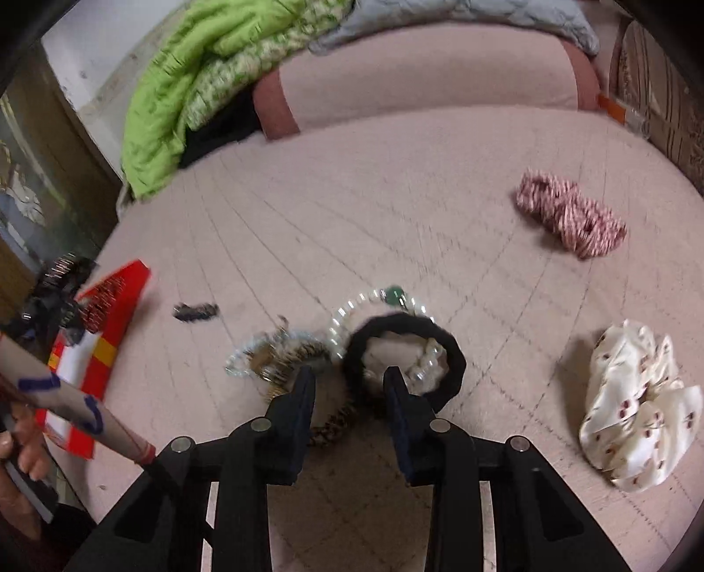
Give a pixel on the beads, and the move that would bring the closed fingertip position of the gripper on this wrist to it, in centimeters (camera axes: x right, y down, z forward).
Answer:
(352,308), offset (0.2, -3.4, 4.5)

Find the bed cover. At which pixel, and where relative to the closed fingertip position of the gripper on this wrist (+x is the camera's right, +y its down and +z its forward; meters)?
(396, 198), offset (0.043, -0.132, 0.100)

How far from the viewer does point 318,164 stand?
31.9 centimetres

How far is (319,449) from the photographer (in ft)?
0.405

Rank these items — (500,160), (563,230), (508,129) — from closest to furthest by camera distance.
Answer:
(563,230)
(500,160)
(508,129)

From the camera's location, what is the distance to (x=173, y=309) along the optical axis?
23.6 centimetres

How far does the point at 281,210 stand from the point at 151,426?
0.247m

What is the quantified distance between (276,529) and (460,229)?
0.750 ft

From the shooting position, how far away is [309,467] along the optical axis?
0.389ft

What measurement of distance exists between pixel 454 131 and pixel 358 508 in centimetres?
40.0

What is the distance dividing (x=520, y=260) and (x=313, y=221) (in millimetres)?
180

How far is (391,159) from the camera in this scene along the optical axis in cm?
27.6

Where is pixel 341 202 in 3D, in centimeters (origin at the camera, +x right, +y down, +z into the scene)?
(-0.6, -9.8, 25.0)

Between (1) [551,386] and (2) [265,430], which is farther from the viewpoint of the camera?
(1) [551,386]

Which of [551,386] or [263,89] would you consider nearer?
[551,386]

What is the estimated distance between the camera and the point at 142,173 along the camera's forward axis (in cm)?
49.5

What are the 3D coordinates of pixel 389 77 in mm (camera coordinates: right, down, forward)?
(79, -422, 368)

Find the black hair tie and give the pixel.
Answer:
[404,357]

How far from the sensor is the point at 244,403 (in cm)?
15.4

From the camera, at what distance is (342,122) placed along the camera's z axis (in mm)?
452
